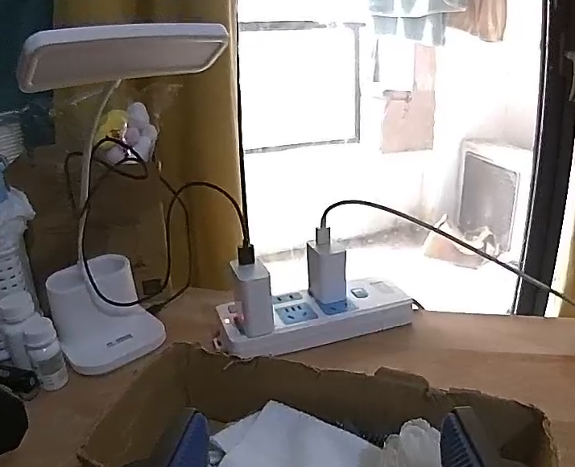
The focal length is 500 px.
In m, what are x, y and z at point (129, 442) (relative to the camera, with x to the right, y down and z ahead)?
(-0.108, 0.136, 0.299)

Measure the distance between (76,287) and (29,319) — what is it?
58 millimetres

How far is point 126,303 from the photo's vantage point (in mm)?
464

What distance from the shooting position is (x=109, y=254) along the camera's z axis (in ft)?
1.695

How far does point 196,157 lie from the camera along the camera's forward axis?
1.995ft

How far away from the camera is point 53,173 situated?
0.468m

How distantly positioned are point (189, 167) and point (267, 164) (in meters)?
1.555

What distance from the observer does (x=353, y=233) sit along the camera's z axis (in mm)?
2336

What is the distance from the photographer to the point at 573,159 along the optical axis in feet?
3.339

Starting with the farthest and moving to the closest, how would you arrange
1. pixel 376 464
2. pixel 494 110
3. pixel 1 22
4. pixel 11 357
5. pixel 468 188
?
pixel 468 188 > pixel 494 110 > pixel 1 22 > pixel 11 357 > pixel 376 464

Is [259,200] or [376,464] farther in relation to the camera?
[259,200]

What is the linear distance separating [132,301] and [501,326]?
1.249 feet

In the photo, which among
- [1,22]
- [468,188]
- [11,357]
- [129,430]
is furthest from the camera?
[468,188]

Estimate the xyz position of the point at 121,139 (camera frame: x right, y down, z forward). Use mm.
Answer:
(-174, -100, 496)

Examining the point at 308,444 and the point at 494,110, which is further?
the point at 494,110

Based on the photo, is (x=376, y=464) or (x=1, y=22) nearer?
(x=376, y=464)

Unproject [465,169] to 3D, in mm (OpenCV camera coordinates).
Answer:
(699, -265, 1877)

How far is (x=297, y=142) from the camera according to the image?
2.138 m

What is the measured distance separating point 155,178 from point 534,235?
1072mm

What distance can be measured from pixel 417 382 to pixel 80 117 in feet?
1.382

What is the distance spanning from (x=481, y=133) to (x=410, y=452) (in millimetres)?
1721

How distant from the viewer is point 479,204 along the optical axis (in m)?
1.902

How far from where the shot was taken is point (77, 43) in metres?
0.264
